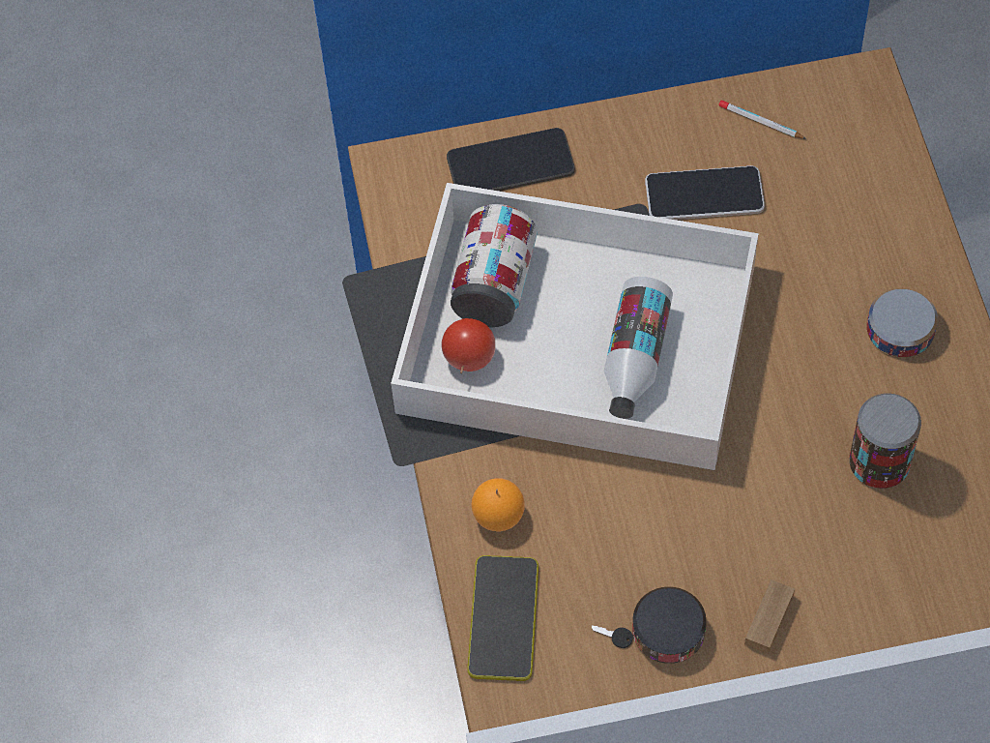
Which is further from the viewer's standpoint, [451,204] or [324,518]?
[324,518]

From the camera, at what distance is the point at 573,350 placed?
287.0cm

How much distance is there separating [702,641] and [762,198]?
62.9 centimetres

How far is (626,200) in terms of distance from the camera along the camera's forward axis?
298.5cm

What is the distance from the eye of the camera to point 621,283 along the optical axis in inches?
114.84

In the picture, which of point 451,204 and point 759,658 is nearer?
point 759,658

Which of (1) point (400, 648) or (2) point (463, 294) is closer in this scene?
(2) point (463, 294)

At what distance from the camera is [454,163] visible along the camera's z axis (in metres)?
3.01

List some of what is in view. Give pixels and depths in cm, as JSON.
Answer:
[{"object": "phone", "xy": [503, 618], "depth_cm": 268.5}, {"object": "key", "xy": [617, 636], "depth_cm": 267.4}]

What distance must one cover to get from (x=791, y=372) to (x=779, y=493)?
0.557 ft

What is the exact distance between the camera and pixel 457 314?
2.87m

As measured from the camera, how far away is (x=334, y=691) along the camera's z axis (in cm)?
341.1

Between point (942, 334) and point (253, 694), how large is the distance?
1191mm

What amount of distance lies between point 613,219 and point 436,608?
0.83 m

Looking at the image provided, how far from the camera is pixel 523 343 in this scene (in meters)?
2.88

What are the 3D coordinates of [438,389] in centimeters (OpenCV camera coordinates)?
(-6.8, 2.2, 276.5)

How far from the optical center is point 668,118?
3.05 meters

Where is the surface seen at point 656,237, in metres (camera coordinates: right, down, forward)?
(0.205, -0.170, 2.906)
